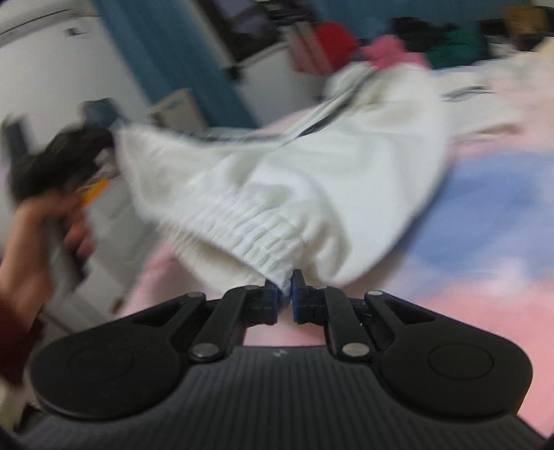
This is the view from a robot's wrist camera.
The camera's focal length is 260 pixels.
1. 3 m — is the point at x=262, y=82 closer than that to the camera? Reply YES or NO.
YES
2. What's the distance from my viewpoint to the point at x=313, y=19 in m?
1.3 m
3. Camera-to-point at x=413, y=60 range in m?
1.0 m
